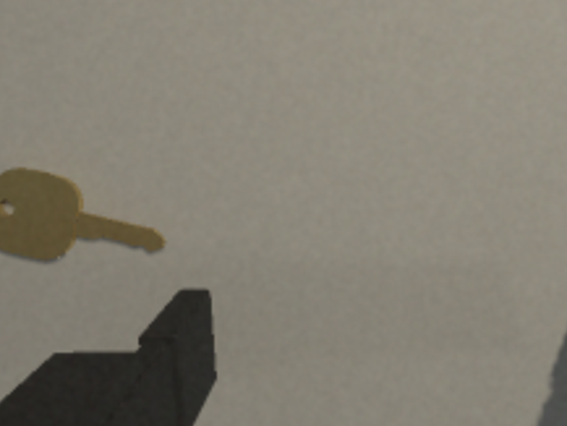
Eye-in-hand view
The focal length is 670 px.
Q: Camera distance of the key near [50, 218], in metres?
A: 0.176 m
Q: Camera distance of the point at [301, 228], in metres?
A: 0.175 m
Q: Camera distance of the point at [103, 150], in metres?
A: 0.177 m
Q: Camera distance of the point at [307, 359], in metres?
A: 0.179 m
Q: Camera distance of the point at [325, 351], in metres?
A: 0.178 m
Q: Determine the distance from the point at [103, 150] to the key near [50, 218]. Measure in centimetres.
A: 2.1 cm
